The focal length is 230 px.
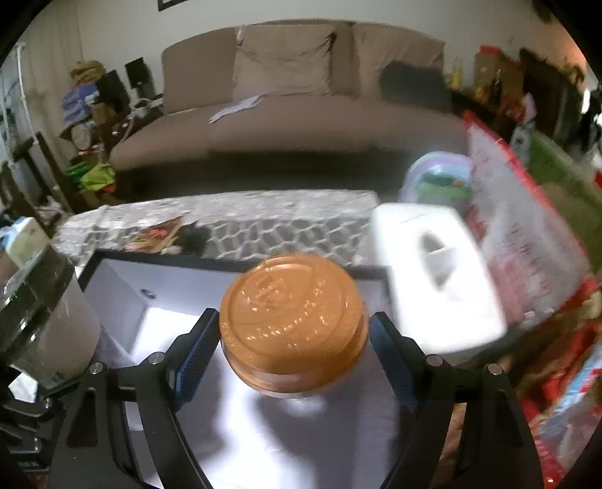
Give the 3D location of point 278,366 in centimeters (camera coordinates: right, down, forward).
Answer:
(-0.8, 5.4, 9.7)

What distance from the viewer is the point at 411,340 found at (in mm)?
86

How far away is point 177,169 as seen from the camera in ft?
2.871

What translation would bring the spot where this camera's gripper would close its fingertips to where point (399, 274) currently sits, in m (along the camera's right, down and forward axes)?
(0.085, -0.016, 0.050)

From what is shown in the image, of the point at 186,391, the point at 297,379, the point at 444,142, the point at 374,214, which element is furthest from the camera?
the point at 444,142

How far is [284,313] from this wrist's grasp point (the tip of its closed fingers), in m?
0.020

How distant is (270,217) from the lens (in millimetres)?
370

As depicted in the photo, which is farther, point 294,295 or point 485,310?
point 485,310

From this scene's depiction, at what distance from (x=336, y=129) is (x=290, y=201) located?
512 millimetres

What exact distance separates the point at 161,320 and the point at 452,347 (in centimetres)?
31.4

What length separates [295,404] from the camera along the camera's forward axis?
18.8 centimetres

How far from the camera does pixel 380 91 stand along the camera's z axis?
94.1 centimetres

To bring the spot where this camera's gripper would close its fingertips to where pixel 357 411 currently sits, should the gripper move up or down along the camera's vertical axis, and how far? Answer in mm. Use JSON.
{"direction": "down", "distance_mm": 118}

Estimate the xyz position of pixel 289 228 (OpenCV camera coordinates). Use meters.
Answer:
(-0.009, -0.033, 0.351)

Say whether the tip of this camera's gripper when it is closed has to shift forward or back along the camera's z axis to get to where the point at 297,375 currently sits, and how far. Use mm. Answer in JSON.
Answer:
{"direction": "back", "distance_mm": 36}

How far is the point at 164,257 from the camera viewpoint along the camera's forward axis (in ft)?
0.583

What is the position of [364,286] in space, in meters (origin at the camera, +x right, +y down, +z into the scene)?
(0.048, 0.026, 0.158)

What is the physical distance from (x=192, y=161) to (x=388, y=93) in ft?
3.246

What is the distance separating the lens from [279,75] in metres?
0.934

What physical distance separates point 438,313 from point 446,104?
127.6 centimetres

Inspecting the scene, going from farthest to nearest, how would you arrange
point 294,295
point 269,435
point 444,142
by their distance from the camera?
point 444,142 > point 269,435 > point 294,295

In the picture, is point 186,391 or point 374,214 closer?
point 186,391

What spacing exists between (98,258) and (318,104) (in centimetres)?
98.5

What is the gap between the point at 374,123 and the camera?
2.423 ft

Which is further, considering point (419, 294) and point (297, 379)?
point (419, 294)

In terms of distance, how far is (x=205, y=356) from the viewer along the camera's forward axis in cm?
9.0

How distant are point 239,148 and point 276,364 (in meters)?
0.849
